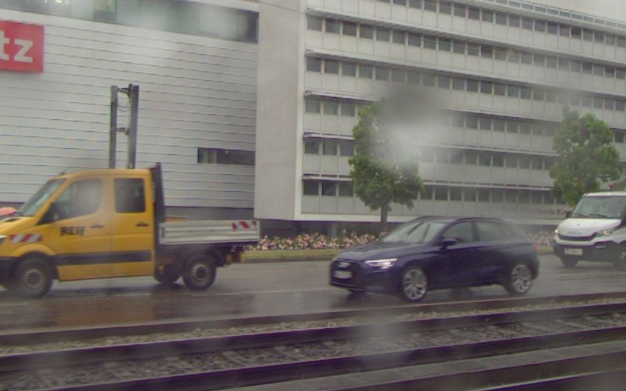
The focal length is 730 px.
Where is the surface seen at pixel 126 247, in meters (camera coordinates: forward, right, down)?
(13.74, -3.58, 0.96)

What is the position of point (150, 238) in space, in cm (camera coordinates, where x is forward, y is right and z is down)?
(1387, -314, 80)

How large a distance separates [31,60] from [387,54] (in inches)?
1292

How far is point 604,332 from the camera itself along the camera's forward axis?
9274 mm

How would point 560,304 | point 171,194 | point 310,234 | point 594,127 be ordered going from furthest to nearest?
1. point 594,127
2. point 310,234
3. point 171,194
4. point 560,304

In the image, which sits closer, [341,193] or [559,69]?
[341,193]

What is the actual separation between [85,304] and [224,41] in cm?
6623

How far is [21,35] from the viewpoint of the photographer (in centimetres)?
6544

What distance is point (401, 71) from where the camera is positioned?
67.9 meters

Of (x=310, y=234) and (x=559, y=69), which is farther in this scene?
(x=559, y=69)

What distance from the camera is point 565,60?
79.4 m

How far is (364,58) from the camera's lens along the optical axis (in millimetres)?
65570

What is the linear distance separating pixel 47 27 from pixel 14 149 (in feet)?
37.7

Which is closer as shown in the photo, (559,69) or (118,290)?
(118,290)

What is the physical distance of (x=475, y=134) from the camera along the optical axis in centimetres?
7273

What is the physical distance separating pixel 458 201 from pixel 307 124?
1824 cm

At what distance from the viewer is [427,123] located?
229 ft

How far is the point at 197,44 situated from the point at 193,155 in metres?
11.2

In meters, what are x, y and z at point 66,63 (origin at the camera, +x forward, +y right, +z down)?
(68.10, -23.62, -12.13)

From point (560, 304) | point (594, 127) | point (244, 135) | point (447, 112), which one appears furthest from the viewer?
point (244, 135)

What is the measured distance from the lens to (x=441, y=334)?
9243 millimetres

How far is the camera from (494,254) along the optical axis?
13787 mm

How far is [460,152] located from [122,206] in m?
60.9
